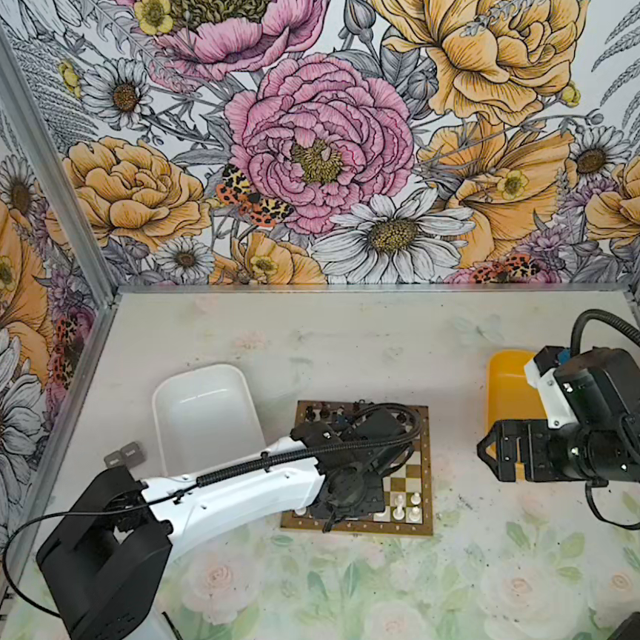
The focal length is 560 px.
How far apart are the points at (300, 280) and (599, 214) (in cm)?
64.8
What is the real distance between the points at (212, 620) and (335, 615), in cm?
17.8
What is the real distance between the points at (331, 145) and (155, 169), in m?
0.338
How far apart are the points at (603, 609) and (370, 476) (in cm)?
40.2
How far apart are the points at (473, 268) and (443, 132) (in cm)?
34.9
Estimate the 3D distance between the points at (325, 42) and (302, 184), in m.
0.266
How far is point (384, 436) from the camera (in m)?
0.667
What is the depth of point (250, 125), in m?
1.002
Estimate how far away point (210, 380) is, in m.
1.015
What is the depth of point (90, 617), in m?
0.437
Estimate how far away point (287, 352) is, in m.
1.147
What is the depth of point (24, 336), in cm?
97.8
